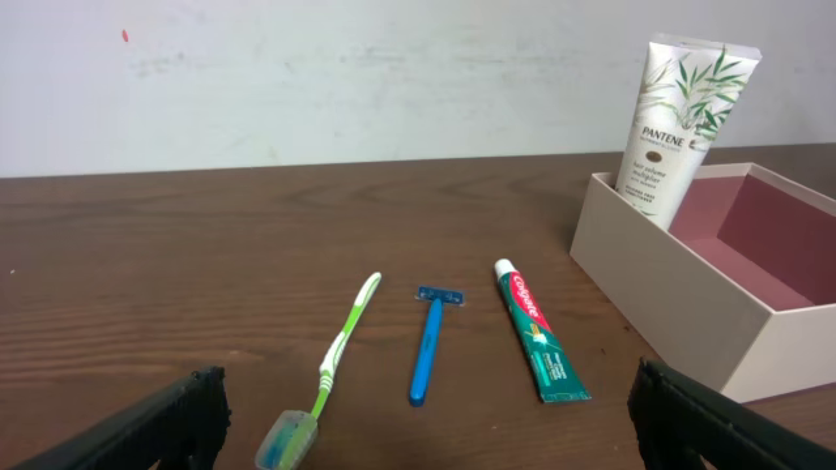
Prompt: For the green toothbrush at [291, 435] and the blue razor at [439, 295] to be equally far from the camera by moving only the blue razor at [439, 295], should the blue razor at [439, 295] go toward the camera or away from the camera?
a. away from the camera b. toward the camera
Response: b. toward the camera

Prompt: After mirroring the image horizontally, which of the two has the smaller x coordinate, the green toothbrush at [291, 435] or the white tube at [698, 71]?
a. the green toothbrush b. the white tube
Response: b. the white tube

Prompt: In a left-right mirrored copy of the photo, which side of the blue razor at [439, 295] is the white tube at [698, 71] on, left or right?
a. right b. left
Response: b. left

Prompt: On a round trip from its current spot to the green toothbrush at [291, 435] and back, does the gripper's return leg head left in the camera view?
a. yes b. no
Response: b. no

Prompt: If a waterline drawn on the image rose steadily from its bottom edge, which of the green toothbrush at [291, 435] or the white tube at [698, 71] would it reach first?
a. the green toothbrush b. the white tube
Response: a. the green toothbrush

